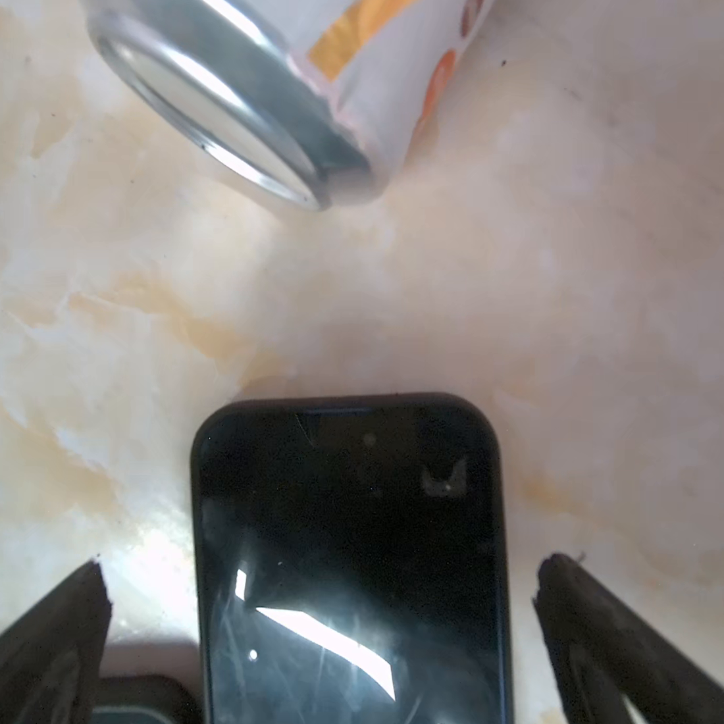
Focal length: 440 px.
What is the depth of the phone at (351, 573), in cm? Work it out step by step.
Actual span ≈ 7.5 cm
Endpoints: (198, 580), (506, 567)
Apparent span = √((506 - 198)² + (580 - 567)²) = 308 px
Distance from the camera = focal length × actual span / apparent span = 440 × 7.5 / 308 = 10.7 cm
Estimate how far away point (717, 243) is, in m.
0.109
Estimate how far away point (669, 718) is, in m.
0.063
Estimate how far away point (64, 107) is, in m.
0.122
